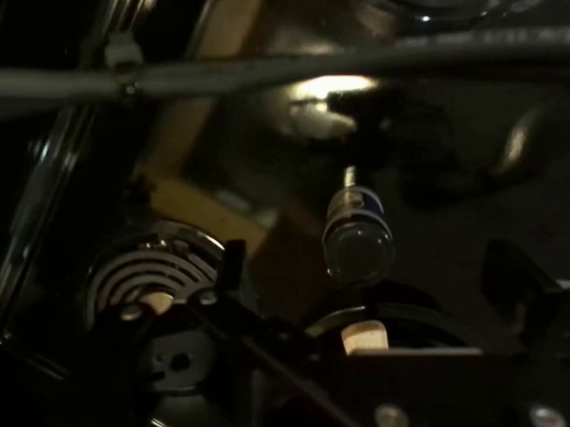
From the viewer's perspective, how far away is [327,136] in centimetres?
36.1

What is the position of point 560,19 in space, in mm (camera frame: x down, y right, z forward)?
(-141, 200, 316)

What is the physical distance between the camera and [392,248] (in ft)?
0.866

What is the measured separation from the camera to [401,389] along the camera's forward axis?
0.259 ft

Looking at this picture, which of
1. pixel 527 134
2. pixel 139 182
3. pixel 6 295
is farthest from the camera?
pixel 6 295

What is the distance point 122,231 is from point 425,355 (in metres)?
0.357

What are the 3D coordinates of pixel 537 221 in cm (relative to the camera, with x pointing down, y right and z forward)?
(0.6, 20.4, 35.2)

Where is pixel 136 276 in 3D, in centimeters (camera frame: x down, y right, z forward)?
(5.9, -13.7, 40.3)

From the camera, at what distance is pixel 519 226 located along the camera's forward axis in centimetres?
35.5

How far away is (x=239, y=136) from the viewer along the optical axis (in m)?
0.372

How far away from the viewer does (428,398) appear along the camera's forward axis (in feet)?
0.273

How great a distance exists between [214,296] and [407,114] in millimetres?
278

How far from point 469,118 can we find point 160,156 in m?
0.260

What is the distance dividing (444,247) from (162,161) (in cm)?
25.5

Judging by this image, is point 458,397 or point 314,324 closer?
point 458,397

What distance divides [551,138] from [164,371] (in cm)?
34.0

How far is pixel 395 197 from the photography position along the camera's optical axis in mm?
364

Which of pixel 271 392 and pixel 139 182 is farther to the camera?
pixel 139 182

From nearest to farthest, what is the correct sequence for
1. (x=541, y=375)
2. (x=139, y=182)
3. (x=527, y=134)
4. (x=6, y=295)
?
(x=541, y=375) < (x=527, y=134) < (x=139, y=182) < (x=6, y=295)

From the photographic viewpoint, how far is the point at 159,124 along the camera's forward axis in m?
0.379

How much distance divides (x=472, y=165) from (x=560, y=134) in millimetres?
67

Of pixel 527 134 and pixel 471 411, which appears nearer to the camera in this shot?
pixel 471 411

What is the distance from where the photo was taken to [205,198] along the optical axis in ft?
1.278
